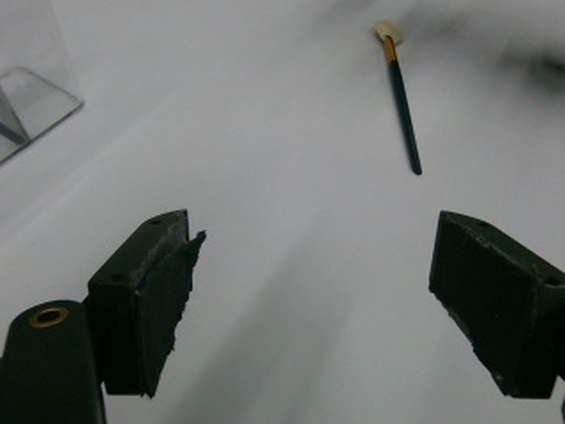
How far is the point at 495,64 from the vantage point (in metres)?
0.330

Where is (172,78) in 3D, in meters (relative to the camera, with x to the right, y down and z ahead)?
(-0.076, -0.091, 0.261)

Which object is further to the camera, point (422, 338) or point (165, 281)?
point (422, 338)

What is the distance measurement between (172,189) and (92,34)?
15.2cm

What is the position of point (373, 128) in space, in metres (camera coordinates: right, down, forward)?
(0.062, -0.058, 0.264)

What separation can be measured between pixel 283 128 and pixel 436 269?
0.173m

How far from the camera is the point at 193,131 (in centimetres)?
23.8

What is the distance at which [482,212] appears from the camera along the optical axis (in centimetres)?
23.9

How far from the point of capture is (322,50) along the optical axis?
304 mm

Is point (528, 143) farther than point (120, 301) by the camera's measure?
Yes

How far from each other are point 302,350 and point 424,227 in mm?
104

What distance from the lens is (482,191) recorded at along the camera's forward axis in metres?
0.248

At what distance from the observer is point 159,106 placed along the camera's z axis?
24.5cm

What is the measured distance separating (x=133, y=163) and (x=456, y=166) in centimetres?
20.5

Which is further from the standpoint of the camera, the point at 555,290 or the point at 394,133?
the point at 394,133

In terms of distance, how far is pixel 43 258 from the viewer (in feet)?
0.595

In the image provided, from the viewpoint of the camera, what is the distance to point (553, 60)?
34.8 centimetres

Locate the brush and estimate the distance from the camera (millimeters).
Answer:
(401, 94), 282 millimeters
